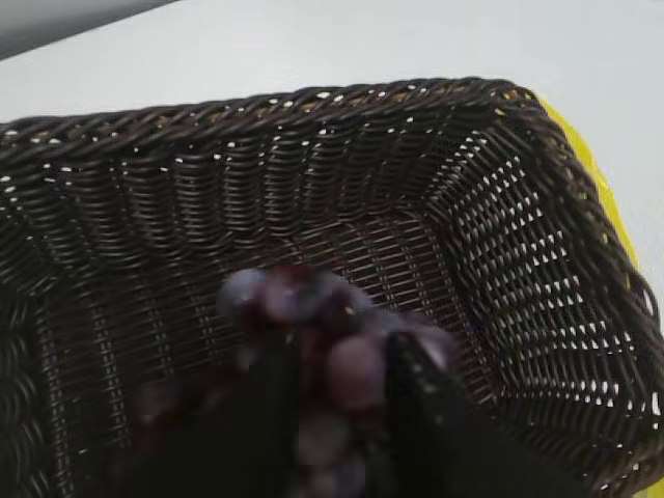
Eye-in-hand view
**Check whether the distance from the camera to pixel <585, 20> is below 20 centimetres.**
no

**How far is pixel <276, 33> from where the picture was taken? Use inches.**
14 inches

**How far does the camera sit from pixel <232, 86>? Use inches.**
13 inches

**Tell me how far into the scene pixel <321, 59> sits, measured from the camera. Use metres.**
0.35 metres

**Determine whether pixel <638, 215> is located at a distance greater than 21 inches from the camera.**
no

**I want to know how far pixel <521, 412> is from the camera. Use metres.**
0.31 metres

